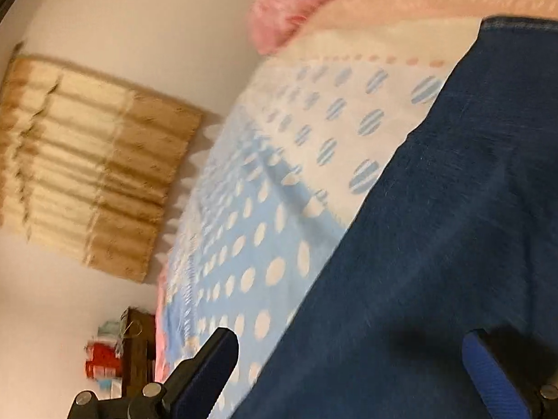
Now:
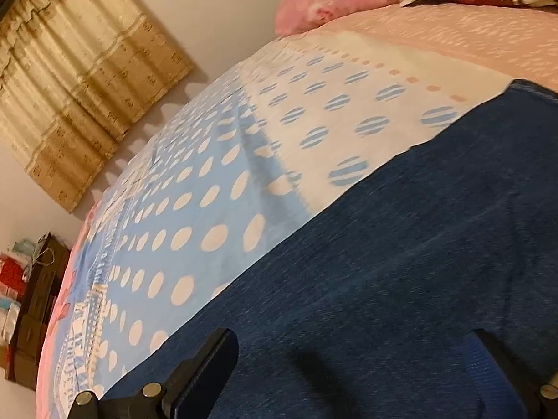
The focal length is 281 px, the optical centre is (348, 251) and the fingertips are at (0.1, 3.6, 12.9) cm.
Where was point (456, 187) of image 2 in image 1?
[457, 161]
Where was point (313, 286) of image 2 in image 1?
[362, 294]
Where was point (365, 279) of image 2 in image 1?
[403, 278]
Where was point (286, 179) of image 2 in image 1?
[316, 200]
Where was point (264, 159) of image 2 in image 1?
[292, 187]
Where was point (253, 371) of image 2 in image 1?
[322, 389]
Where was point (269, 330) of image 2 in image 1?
[335, 345]
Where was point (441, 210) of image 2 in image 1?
[451, 190]
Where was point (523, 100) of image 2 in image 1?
[497, 39]
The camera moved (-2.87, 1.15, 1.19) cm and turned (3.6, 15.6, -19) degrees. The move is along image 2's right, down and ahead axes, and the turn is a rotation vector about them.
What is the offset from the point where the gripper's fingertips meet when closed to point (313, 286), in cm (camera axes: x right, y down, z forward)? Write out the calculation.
In image 1: (362, 294)
Lens distortion: small
Corrected for the turn = (362, 294) rotated by (-3.6, -15.6, 19) degrees = (267, 303)
Parallax in x = 267 - 313 = -46 px
Pixels from centre = 267 - 348 = -81 px
Depth = (focal length * move right - pixels from centre * move ahead) / parallax = (281 * (-2.87) - (-81) * 1.19) / (-46) = (-806.47 - (-96.39)) / (-46) = -710.08 / (-46) = 15.4 cm
Right of the camera = (x - centre x) * depth / focal length = (313 - 348) * 15.4 / 281 = -1.9 cm
Down from the camera = (y - centre y) * depth / focal length = (286 - 251) * 15.4 / 281 = 1.9 cm
From the fingertips = (right, down, depth) - fingertips = (-1.9, 1.9, 15.4) - (0.1, 3.6, 12.9) = (-2.0, -1.7, 2.5) cm
If I closed now, would that point be between the fingertips? no
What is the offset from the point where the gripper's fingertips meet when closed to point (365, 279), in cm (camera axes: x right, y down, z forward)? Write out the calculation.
In image 1: (403, 278)
Lens distortion: small
Corrected for the turn = (403, 278) rotated by (-3.6, -15.6, 19) degrees = (313, 299)
Parallax in x = 313 - 365 = -52 px
Pixels from centre = 313 - 348 = -35 px
Depth = (focal length * move right - pixels from centre * move ahead) / parallax = (281 * (-2.87) - (-35) * 1.19) / (-52) = (-806.47 - (-41.65)) / (-52) = -764.82 / (-52) = 14.7 cm
Right of the camera = (x - centre x) * depth / focal length = (365 - 348) * 14.7 / 281 = 0.9 cm
Down from the camera = (y - centre y) * depth / focal length = (279 - 251) * 14.7 / 281 = 1.5 cm
From the fingertips = (right, down, depth) - fingertips = (0.9, 1.5, 14.7) - (0.1, 3.6, 12.9) = (0.8, -2.1, 1.8) cm
If I closed now, would that point be between the fingertips? no
